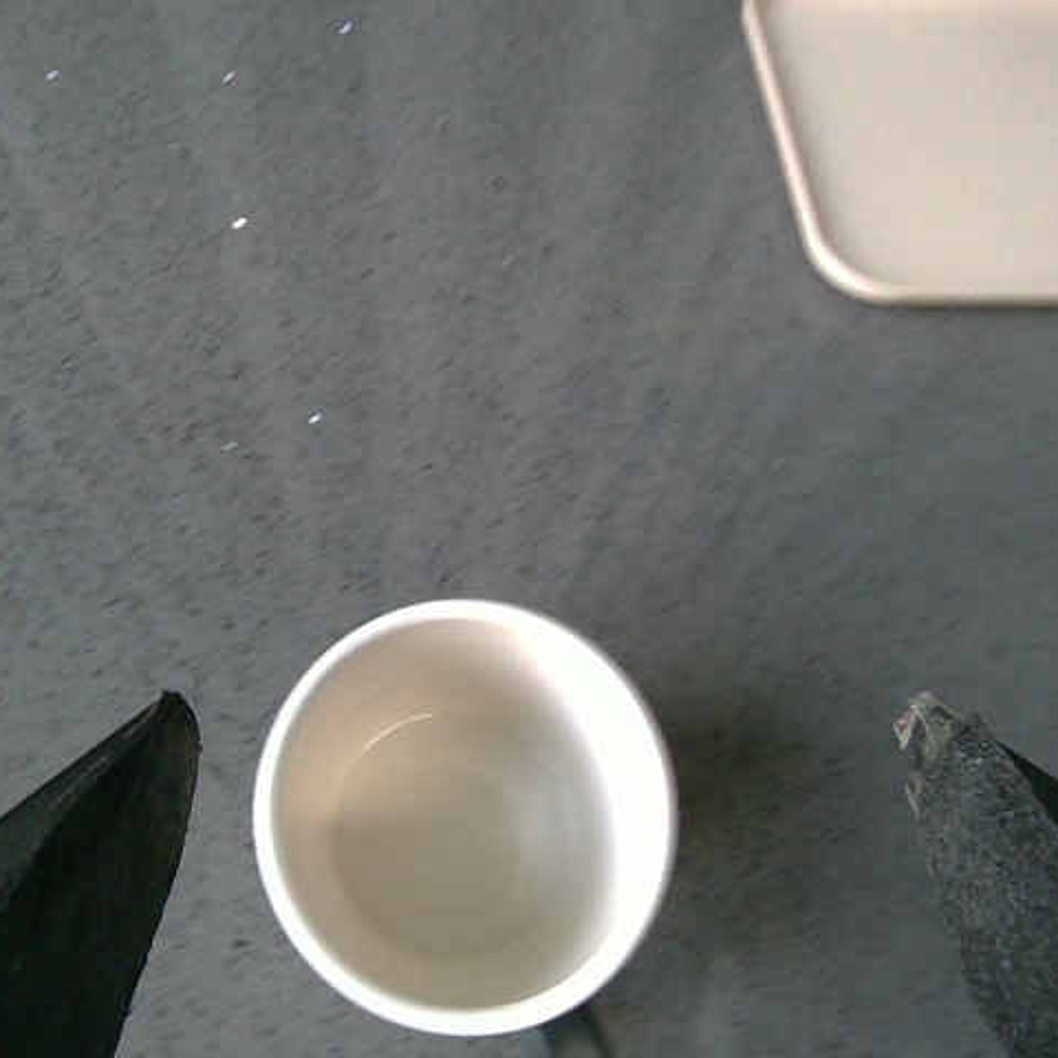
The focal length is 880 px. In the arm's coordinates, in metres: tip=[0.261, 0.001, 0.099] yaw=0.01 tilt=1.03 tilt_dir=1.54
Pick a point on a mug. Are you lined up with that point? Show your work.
Mug: at (463, 803)
Spot straight below the gripper: (439, 912)
Error right in the picture ≈ 0.007 m
Error up in the picture ≈ 0.032 m
Picture right, in the arm's axes = (cos(yaw), sin(yaw)) = (cos(0.01), sin(0.01)) = (1.000, 0.010)
Picture up, in the arm's axes = (-sin(yaw), cos(yaw)) = (-0.010, 1.000)
Move = error right × picture right + error up × picture up = 0.007 × (1.000, 0.010) + 0.032 × (-0.010, 1.000) = (0.007, 0.032) m
New position = tip + move = (0.261, 0.001) + (0.007, 0.032) = (0.268, 0.033) m
Length of the move = √(0.007² + 0.032²) = 0.033 m
Lined up (within 0.02 m)? 0.033 ≥ 0.02, so no
